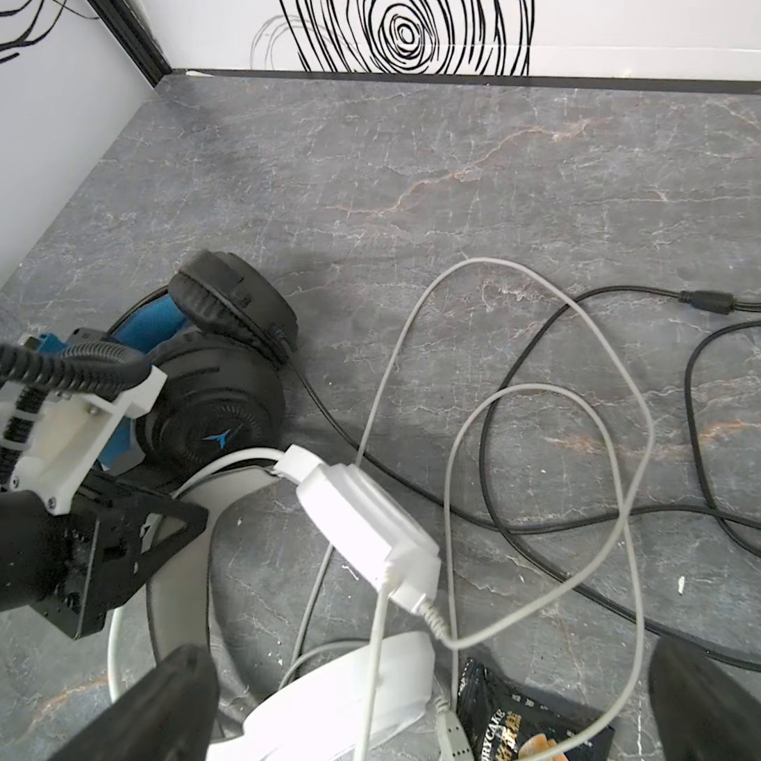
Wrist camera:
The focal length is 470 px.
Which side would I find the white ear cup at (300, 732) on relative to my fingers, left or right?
left
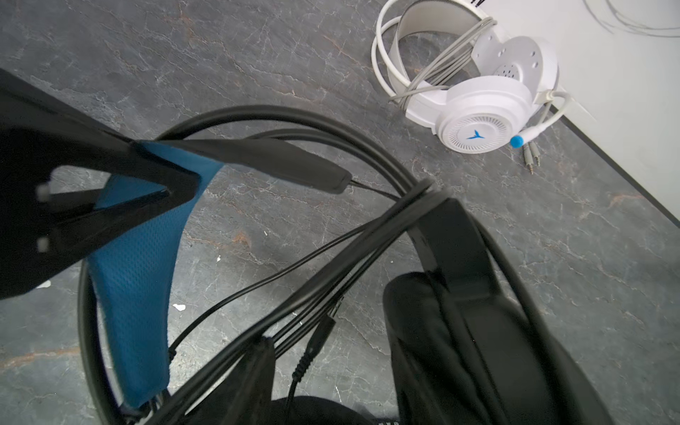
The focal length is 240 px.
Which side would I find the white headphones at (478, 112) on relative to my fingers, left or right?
right
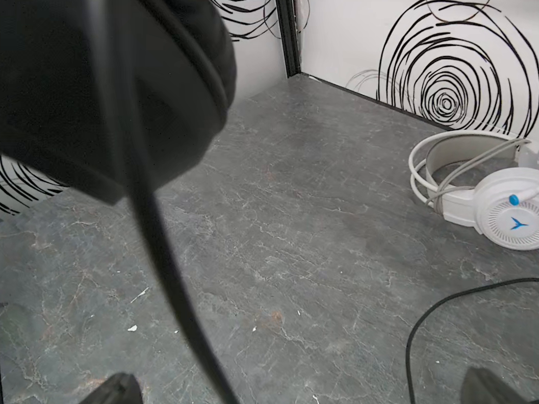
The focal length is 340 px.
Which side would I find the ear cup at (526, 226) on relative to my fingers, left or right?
right
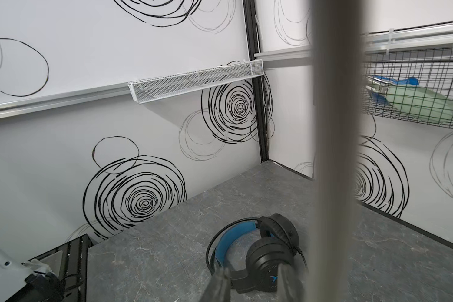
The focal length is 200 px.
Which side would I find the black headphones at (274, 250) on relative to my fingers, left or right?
right
